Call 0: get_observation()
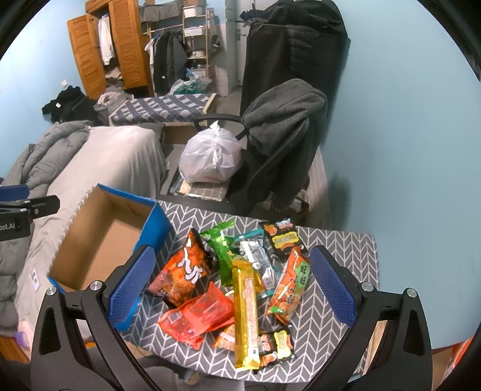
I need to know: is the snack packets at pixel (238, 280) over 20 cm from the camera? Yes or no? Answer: Yes
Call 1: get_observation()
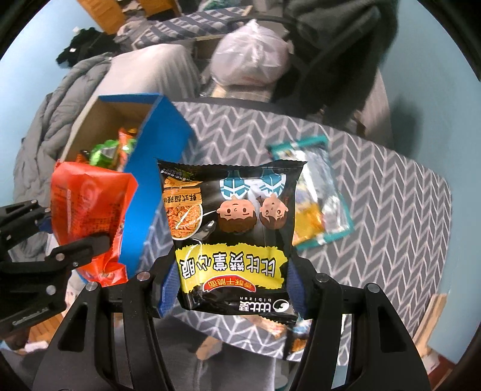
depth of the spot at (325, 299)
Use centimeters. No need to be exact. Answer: 6
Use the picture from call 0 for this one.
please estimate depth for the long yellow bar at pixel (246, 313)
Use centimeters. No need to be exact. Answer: 26
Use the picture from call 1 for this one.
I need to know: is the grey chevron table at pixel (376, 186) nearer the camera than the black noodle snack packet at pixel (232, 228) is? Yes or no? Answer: No
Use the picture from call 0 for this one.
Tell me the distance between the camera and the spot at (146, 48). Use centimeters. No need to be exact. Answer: 144
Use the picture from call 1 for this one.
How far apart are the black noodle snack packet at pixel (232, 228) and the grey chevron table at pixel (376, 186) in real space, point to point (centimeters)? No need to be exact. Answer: 27
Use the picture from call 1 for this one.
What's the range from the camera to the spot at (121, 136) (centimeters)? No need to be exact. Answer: 27
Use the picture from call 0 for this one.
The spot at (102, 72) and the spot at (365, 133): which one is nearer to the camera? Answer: spot at (365, 133)
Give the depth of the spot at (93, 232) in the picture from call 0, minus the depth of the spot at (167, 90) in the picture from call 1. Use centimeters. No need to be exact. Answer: -56
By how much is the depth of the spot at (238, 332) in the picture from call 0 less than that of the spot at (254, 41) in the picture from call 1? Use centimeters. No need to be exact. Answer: 19
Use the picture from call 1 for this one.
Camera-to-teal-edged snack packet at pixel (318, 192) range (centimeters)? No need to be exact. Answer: 23
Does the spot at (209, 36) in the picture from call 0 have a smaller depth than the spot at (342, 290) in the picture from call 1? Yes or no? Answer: No
